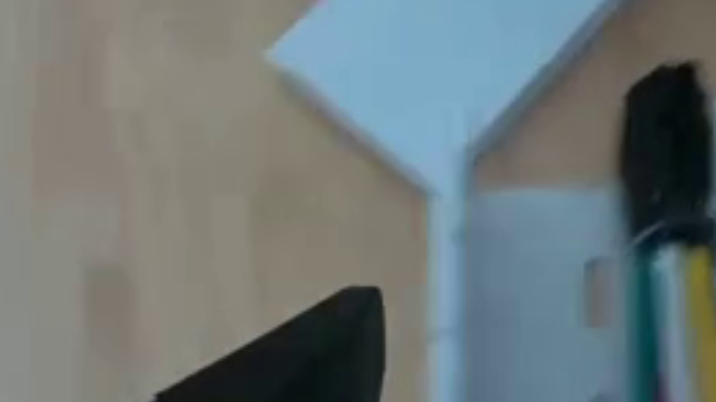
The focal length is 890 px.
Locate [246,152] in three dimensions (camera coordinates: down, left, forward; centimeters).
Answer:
(-1.0, 2.2, 20.0)

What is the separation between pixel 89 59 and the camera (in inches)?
8.50

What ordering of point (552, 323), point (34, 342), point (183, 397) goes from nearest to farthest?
point (183, 397) < point (552, 323) < point (34, 342)

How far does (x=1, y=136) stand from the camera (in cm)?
21.5

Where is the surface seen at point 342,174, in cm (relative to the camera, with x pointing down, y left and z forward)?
(-0.6, 0.2, 19.3)

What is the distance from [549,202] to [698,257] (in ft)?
0.108

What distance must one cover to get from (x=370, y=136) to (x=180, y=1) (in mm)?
59

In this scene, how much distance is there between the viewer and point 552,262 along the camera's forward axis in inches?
6.92

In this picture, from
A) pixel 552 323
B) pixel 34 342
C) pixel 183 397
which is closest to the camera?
pixel 183 397

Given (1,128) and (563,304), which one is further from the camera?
(1,128)

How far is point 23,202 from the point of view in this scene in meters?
0.209

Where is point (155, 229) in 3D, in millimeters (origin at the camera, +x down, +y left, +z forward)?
(6, 40, 199)

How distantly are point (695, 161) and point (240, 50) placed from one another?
0.336 feet

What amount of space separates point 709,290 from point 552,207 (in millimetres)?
36

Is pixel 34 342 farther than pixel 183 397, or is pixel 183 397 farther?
pixel 34 342

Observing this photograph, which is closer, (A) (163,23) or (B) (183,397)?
(B) (183,397)

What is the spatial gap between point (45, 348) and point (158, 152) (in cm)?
4.5

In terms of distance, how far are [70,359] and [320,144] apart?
0.212 feet

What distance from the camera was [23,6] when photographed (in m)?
0.224

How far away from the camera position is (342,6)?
0.201 m

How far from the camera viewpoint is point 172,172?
202 mm

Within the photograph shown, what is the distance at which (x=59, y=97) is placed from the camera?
8.45 inches

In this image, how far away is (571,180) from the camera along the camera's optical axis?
0.591 feet
